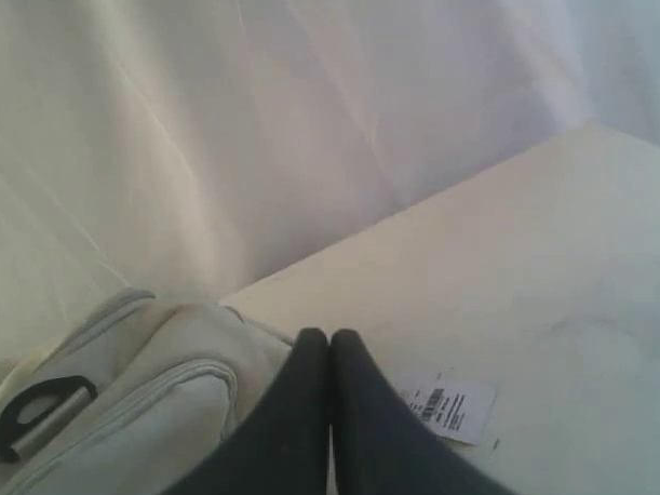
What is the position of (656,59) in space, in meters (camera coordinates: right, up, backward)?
(0.443, 0.255, -0.726)

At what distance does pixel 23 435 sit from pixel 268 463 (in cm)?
22.6

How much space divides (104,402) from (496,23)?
66.5cm

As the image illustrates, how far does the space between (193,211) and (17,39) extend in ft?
1.080

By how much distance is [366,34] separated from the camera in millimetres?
707

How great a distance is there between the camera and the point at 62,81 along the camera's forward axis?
0.738m

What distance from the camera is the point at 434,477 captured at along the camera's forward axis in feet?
0.217

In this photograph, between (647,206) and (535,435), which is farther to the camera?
(647,206)

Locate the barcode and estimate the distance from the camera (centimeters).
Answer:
[431,402], 41.1 centimeters

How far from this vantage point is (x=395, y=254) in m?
0.650

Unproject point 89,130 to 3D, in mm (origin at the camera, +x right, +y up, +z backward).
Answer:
(-350, 170, -768)

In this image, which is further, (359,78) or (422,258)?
(359,78)

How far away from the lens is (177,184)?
0.804 metres

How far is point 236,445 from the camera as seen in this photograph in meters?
0.075

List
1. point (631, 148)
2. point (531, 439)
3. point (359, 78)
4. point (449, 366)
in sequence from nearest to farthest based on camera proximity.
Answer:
point (531, 439) → point (449, 366) → point (631, 148) → point (359, 78)

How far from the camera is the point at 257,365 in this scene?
0.326 metres

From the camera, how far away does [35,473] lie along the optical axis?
0.215m
